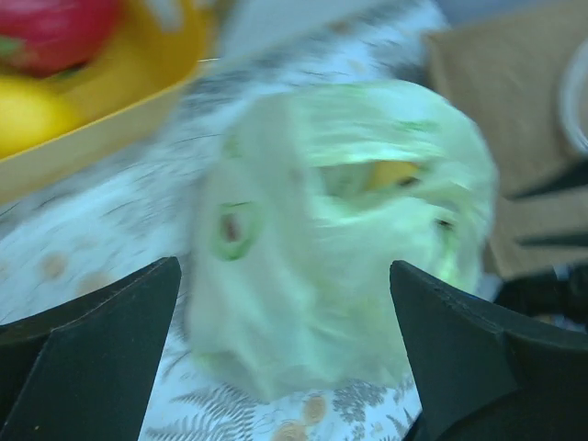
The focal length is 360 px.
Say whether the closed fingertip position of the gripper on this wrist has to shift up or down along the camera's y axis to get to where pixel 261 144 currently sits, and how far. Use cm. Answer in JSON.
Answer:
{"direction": "up", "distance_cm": 7.2}

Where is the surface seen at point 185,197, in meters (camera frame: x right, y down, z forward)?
(-0.101, -0.027, 0.358)

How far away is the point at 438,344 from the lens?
0.102 m

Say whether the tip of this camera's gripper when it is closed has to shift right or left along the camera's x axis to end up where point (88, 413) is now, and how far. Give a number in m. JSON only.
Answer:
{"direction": "left", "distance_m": 0.045}

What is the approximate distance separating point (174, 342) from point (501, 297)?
493 millimetres

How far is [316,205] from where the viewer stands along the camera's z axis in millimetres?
217

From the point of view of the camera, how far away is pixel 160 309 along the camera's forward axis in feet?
0.425

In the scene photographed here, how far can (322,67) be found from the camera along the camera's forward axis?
47.4 centimetres

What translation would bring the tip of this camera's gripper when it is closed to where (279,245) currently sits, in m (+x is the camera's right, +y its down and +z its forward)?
(-0.003, -0.004, 0.085)

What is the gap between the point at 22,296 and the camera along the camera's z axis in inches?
11.17

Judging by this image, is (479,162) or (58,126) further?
(479,162)

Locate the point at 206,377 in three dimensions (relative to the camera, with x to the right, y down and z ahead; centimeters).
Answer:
(-7.5, 14.3, 33.6)

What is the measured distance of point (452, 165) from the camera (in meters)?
0.342

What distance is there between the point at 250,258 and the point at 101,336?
162mm

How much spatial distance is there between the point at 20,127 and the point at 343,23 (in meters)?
0.421

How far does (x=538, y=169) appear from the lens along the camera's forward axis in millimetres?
442

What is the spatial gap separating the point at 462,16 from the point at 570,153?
35.8cm

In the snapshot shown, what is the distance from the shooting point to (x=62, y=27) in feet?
0.862

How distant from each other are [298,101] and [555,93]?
38.2 cm

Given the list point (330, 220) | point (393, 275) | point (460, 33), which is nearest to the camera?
point (393, 275)

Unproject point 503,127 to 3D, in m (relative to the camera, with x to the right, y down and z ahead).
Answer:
(0.270, -0.121, 0.446)

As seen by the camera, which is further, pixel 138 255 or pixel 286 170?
pixel 138 255

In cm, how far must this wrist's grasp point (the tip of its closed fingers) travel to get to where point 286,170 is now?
9.5

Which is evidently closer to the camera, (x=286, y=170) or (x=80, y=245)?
(x=286, y=170)

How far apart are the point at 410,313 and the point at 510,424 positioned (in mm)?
55

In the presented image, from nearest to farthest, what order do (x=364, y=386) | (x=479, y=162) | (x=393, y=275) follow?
(x=393, y=275)
(x=479, y=162)
(x=364, y=386)

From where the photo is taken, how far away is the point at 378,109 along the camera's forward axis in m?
0.254
